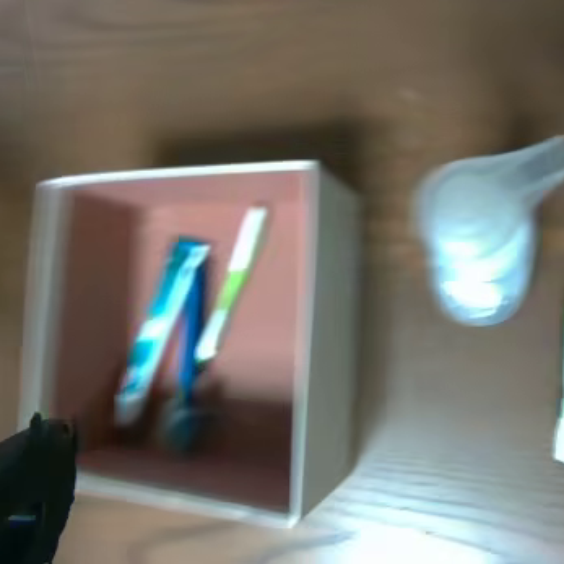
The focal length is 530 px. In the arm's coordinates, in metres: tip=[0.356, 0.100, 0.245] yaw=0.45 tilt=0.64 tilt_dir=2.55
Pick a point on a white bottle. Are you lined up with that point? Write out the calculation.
White bottle: at (481, 194)
Spot straight below the gripper: (472, 373)
Gap right in the picture ≈ 0.020 m
Gap up in the picture ≈ 0.071 m
Picture right, in the arm's axes = (cos(yaw), sin(yaw)) = (cos(0.45), sin(0.45)) = (0.900, 0.435)
Picture up, in the arm's axes = (-sin(yaw), cos(yaw)) = (-0.435, 0.900)
Move = gap right × picture right + gap up × picture up = 0.020 × (0.900, 0.435) + 0.071 × (-0.435, 0.900) = (-0.013, 0.073) m
New position = tip + move = (0.356, 0.100) + (-0.013, 0.073) = (0.343, 0.173) m
Length of the move = √((-0.013)² + 0.073²) = 0.074 m
Lined up (within 0.02 m)? 0.074 ≥ 0.02, so no
